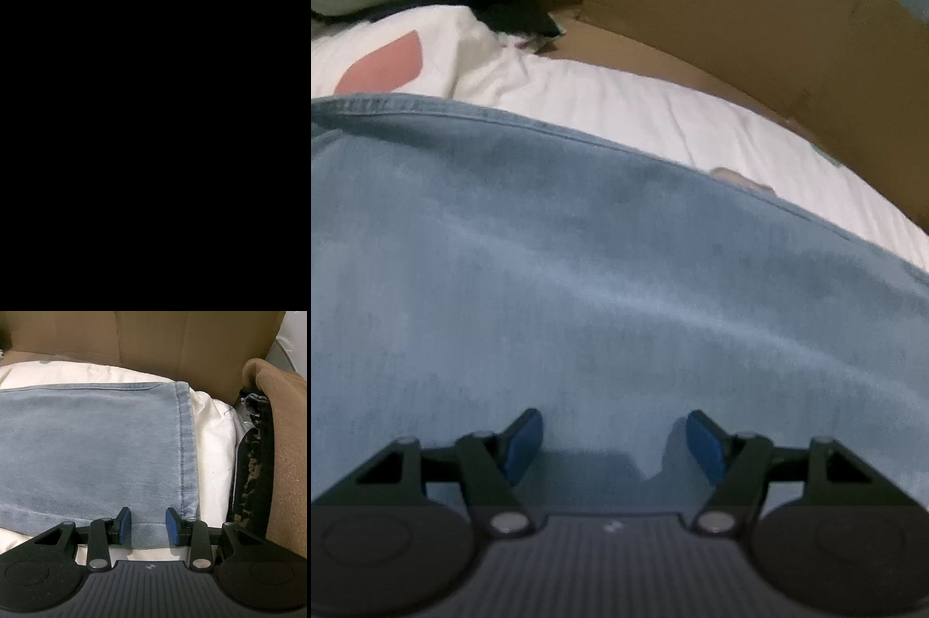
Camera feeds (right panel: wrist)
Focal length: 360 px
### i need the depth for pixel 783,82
about 12.8 inches

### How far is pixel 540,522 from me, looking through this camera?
about 2.3 inches

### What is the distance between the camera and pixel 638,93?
about 9.4 inches

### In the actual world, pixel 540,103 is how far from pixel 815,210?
about 8.3 inches

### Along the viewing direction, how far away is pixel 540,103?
about 8.4 inches

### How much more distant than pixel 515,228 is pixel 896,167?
about 6.0 inches

